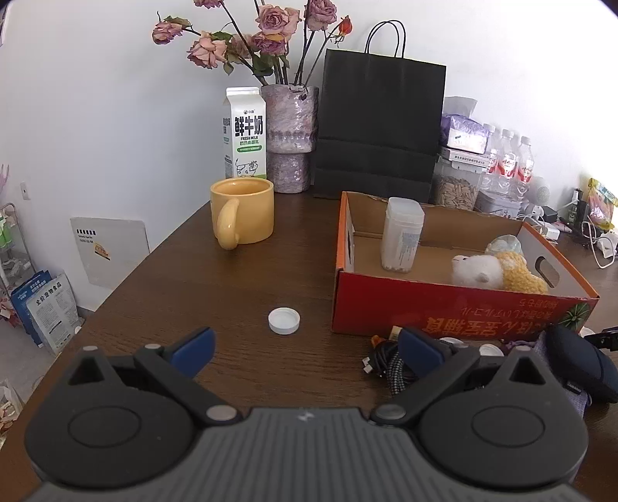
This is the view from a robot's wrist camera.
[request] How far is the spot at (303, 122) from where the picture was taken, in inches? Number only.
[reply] 21.7
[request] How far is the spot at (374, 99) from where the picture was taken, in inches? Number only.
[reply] 20.2
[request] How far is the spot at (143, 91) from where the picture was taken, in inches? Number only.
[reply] 24.8
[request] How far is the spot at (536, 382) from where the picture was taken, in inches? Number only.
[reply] 2.5
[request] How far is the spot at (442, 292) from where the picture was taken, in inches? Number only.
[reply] 8.9
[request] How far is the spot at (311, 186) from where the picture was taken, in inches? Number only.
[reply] 26.1
